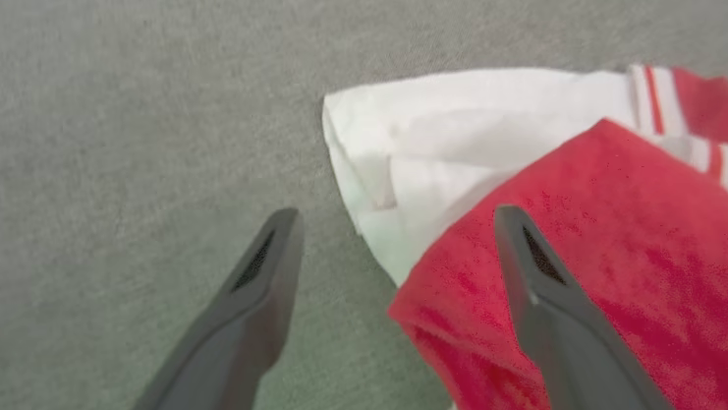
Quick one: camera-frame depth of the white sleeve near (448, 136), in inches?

The white sleeve near (448, 136) appears at a camera distance of 6.6 in.

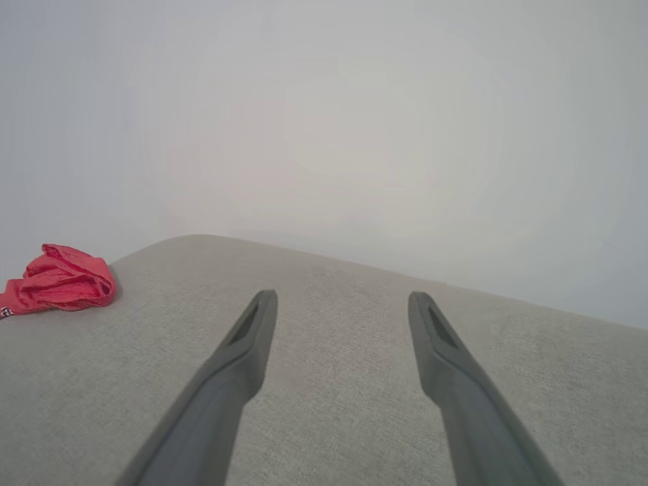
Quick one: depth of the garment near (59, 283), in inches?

The garment near (59, 283) appears at a camera distance of 17.0 in.

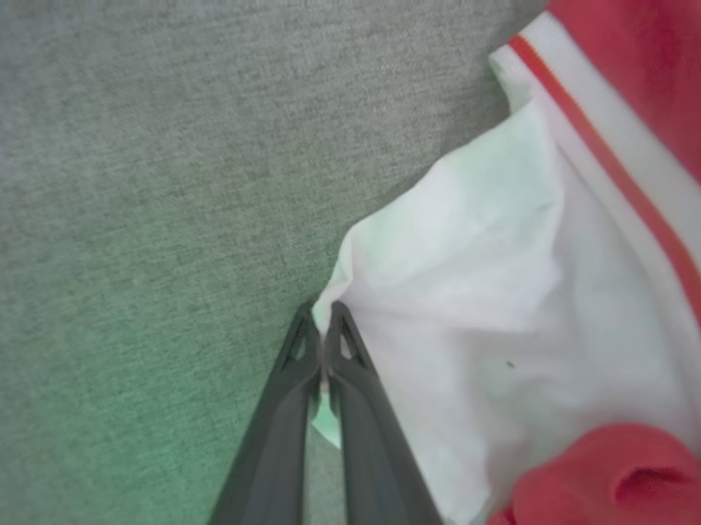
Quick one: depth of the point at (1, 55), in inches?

The point at (1, 55) appears at a camera distance of 3.4 in.

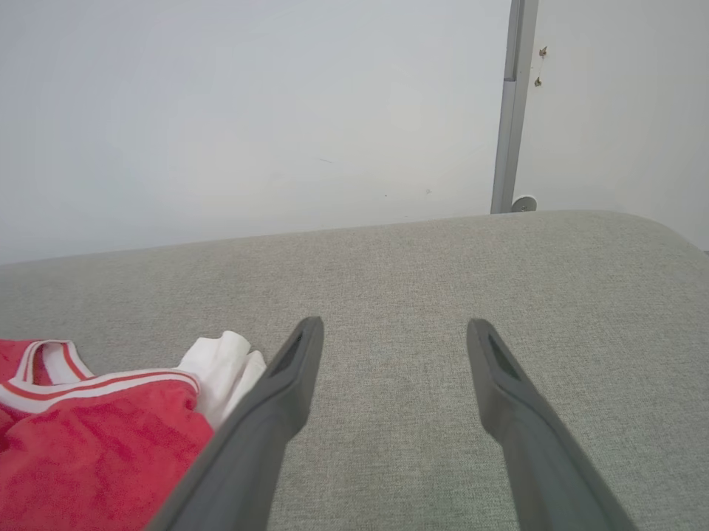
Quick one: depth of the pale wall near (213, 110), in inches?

The pale wall near (213, 110) appears at a camera distance of 18.8 in.

